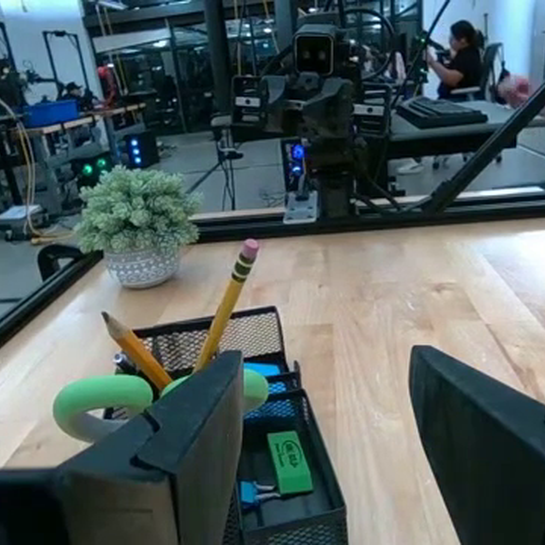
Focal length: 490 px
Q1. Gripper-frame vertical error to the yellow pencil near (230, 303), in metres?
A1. It's 0.038 metres down in the gripper's frame.

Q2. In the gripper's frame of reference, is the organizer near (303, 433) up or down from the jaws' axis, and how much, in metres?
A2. Shift 0.161 metres down.

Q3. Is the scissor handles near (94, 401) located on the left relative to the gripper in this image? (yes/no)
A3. yes

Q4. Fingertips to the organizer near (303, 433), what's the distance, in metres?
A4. My estimate: 0.245 metres.

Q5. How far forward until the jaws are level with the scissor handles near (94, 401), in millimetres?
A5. About 33 millimetres along the axis.

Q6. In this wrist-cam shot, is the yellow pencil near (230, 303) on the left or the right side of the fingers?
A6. Left!

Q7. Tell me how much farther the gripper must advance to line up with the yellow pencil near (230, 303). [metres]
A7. Approx. 0.125 metres.

